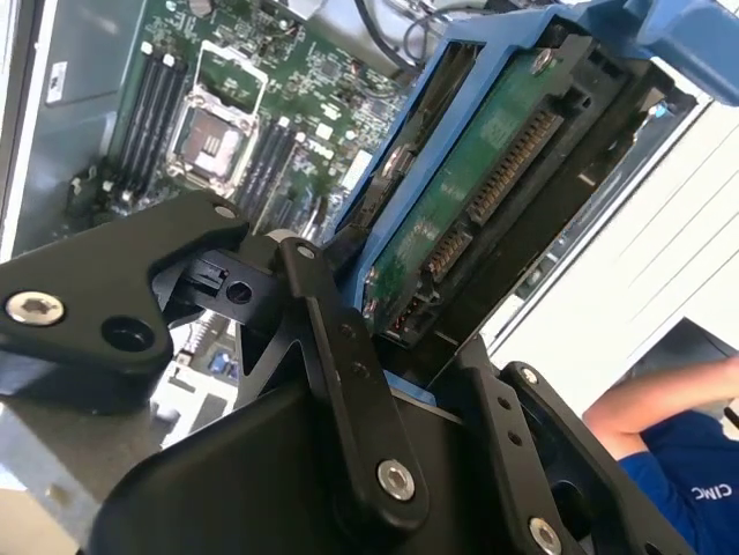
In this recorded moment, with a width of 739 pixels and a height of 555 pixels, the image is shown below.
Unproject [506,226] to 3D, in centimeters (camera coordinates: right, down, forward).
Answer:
(3.1, -1.1, 10.2)

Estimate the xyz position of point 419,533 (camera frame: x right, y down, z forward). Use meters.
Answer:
(0.008, 0.038, 0.068)

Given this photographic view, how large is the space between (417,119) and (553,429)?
11.1cm

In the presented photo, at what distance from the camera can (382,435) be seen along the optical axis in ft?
0.23

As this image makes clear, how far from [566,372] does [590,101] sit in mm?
622

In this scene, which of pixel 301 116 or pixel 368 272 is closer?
pixel 368 272

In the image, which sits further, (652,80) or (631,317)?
(631,317)

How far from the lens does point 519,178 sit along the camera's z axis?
3.93 inches

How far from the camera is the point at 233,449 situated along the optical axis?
0.07 meters

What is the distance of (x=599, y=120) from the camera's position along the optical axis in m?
0.09

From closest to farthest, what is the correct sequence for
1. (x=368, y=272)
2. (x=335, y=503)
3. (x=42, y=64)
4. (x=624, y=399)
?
(x=335, y=503)
(x=368, y=272)
(x=42, y=64)
(x=624, y=399)

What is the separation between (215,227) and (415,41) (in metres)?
0.40

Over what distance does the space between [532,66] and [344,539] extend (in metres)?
0.10

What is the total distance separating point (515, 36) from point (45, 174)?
0.40m

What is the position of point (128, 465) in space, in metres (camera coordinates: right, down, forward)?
(-0.032, 0.026, 0.062)

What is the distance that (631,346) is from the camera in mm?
628

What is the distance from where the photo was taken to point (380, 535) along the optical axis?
6.0 centimetres

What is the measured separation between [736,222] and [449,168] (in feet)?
1.91

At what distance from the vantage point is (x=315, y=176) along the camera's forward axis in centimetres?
48.6

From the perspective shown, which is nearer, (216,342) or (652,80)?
(652,80)

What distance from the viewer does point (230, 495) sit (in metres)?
0.06

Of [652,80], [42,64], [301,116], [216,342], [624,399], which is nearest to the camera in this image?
[652,80]

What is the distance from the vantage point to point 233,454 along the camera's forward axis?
0.215 feet
